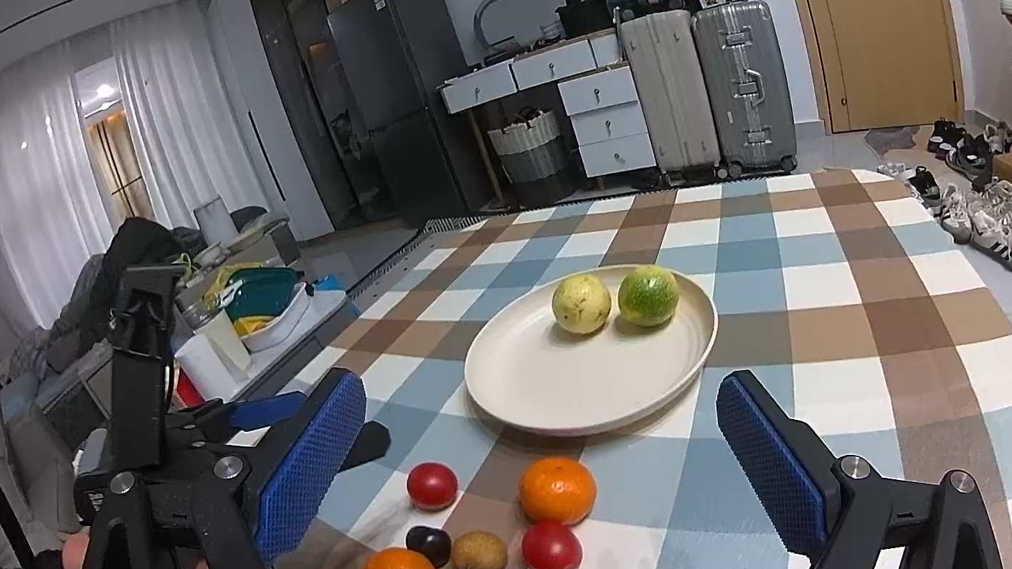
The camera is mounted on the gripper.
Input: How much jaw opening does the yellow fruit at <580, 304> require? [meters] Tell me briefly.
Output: About 0.051 m across.
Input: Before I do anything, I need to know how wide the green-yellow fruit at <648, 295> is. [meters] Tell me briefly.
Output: Just about 0.049 m.
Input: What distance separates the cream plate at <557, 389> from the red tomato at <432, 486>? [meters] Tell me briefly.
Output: Straight line: 0.121 m.
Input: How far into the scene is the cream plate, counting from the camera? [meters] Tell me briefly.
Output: Maybe 0.321 m.
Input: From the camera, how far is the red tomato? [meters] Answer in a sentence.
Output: I'd say 0.240 m.
